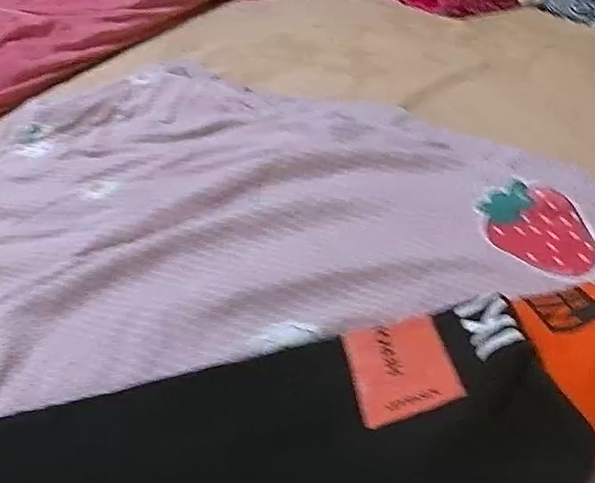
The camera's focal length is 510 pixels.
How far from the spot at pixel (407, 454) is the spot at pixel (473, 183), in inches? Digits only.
7.0
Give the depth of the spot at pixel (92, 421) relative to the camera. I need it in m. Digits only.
0.205
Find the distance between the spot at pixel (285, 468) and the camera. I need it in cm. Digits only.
17.7
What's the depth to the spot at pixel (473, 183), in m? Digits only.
0.292
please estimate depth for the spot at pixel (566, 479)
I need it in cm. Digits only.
14.3
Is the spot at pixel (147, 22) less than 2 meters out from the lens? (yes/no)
yes
